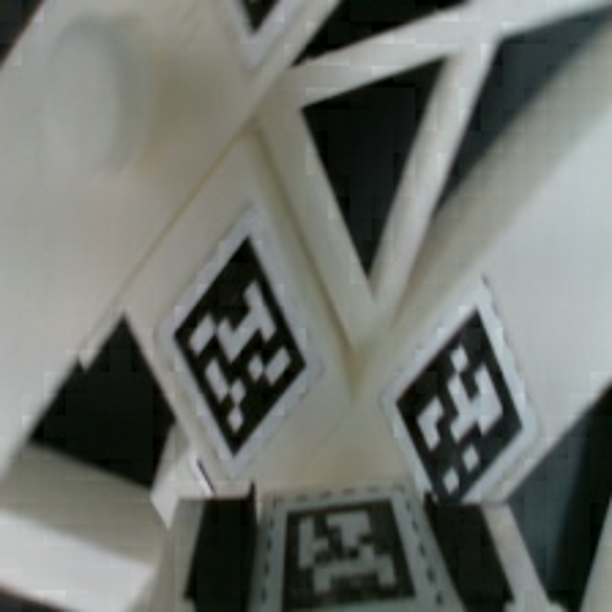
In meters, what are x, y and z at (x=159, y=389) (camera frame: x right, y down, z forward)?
(-0.070, 0.023, 0.202)

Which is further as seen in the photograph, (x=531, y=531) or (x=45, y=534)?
(x=531, y=531)

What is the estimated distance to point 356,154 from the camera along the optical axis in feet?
0.59

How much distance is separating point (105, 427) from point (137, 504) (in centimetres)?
2.7

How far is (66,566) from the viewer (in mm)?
179

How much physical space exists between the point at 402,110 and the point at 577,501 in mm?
136

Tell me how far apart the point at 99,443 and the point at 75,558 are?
3.6cm

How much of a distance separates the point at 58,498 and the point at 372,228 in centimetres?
15.0

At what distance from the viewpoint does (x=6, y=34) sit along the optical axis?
17.4 centimetres

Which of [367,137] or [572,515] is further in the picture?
[572,515]

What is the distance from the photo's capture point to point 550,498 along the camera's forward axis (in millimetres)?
207

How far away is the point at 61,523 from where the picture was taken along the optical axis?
7.06 inches

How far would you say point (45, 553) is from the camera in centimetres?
17.7

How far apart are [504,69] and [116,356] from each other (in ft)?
0.60

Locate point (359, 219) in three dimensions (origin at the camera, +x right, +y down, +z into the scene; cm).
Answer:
(2.1, -2.0, 18.4)

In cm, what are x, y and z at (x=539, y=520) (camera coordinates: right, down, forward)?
(11.1, 6.0, 20.9)

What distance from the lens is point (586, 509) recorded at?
0.683ft

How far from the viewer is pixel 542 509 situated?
0.21m

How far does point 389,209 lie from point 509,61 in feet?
0.19

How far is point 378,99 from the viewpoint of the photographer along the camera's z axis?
17.6cm
